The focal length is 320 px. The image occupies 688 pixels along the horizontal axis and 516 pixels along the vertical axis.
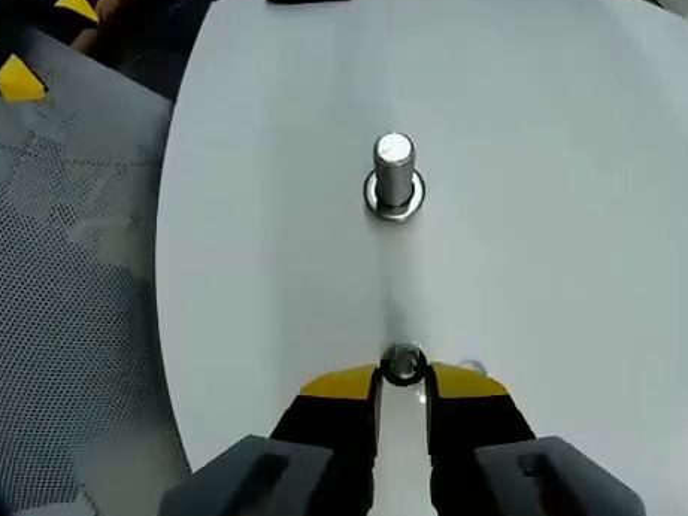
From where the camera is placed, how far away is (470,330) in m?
0.178

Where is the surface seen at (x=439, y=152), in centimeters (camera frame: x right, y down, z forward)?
(6.5, -7.3, 20.1)

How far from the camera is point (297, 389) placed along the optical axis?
18.7cm

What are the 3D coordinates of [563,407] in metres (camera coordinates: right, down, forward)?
(0.141, 0.108, 0.156)

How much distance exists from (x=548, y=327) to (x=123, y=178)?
375 mm

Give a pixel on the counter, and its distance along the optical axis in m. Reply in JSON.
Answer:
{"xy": [611, 167], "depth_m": 0.178}

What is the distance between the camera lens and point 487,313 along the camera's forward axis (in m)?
0.178

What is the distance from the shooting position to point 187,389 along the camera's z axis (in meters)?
0.197

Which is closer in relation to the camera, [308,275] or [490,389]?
[490,389]

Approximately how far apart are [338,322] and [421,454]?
0.102m

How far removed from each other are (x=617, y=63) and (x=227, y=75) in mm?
416

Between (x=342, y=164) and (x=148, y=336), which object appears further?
(x=148, y=336)

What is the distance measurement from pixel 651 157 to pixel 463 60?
8.03 inches

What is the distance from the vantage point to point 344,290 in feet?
0.635

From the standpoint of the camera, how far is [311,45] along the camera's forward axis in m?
0.239

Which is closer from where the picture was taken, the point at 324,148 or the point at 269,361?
the point at 269,361

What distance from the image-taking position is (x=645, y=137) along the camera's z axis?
0.175 m

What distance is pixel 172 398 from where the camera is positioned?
197mm
